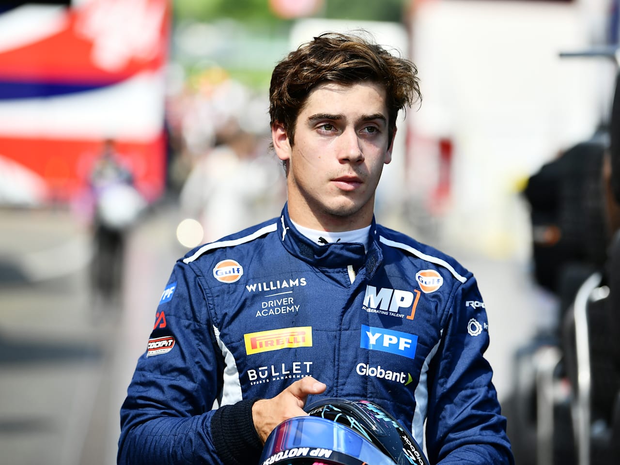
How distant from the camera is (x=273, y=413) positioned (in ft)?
16.8

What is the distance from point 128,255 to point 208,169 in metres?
10.6

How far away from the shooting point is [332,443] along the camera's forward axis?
16.2ft

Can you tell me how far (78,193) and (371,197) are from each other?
4051 cm

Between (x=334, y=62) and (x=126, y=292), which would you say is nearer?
(x=334, y=62)

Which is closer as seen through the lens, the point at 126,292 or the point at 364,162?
the point at 364,162

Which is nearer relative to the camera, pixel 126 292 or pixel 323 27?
pixel 126 292

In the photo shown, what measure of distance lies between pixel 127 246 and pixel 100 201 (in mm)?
6690

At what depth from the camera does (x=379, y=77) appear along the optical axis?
569 cm

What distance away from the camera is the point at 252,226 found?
618 centimetres

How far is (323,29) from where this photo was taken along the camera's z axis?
53.2 meters

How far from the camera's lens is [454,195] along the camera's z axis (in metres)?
57.3

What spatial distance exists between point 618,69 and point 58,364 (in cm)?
1146

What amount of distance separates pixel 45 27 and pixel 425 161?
1990 cm

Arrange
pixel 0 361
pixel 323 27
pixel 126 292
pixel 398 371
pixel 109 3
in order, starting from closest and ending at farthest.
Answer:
pixel 398 371 < pixel 0 361 < pixel 126 292 < pixel 109 3 < pixel 323 27

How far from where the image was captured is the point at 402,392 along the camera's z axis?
220 inches

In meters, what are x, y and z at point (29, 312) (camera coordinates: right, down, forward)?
(-3.37, 0.96, 25.73)

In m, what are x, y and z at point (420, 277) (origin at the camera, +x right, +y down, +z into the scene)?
(0.30, 0.12, 5.85)

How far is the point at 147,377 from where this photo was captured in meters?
5.57

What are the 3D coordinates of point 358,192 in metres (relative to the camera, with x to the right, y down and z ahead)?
(0.13, -0.11, 5.67)

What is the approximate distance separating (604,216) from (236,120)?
1563 cm

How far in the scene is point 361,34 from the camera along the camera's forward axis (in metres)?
6.66

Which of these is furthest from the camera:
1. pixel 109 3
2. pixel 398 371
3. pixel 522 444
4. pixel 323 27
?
pixel 323 27
